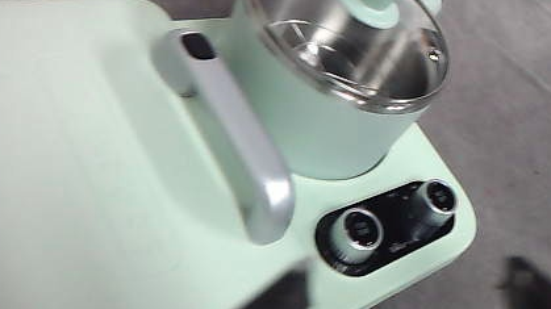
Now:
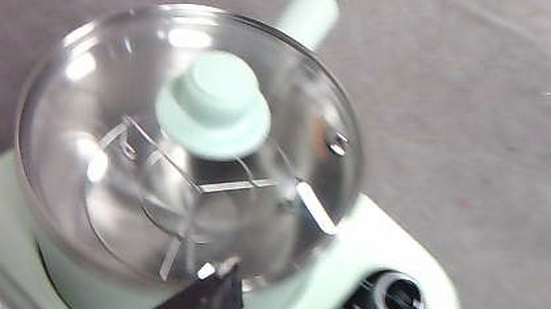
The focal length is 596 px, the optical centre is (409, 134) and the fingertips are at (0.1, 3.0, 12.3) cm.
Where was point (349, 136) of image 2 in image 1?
[442, 54]
